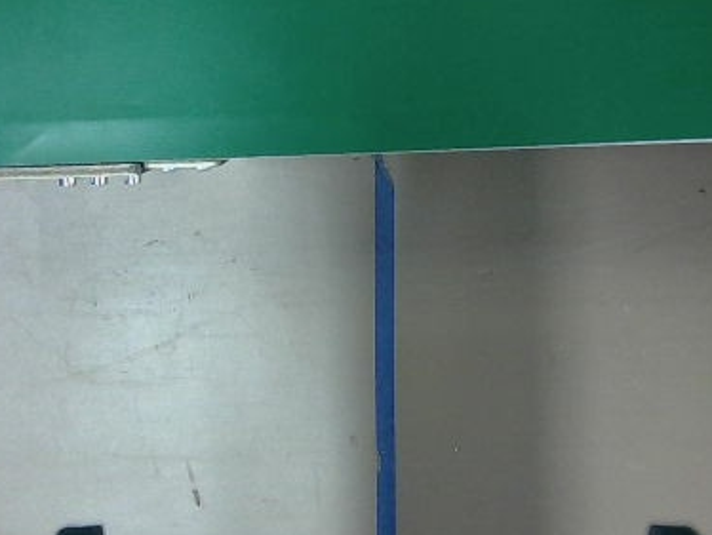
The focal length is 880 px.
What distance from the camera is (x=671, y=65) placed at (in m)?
0.370

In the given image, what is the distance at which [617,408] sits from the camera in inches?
18.66

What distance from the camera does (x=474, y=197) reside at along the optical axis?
449 mm

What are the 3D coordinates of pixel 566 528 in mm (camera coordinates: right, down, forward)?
(112, 140, 487)

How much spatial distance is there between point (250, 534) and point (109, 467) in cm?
8.4

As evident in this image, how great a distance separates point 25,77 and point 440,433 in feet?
0.892

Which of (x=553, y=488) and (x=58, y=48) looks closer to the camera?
(x=58, y=48)

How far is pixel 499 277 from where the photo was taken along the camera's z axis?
458mm

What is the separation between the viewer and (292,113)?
14.47 inches

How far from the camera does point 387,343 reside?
0.463 m

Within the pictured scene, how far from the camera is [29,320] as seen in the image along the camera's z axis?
17.84 inches

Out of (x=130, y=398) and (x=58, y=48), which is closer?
(x=58, y=48)

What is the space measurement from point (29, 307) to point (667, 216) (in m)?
0.330

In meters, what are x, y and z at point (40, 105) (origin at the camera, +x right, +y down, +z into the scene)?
(-0.133, -0.068, 0.364)

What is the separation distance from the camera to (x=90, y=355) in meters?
0.458

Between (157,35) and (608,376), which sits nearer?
(157,35)

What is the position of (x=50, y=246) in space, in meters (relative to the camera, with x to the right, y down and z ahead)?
(-0.157, -0.011, 0.446)

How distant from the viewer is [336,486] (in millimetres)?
478

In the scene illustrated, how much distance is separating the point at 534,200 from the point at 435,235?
5.3 centimetres

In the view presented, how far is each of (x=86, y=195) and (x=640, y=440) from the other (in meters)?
0.316

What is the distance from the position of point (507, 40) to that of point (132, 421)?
0.272m
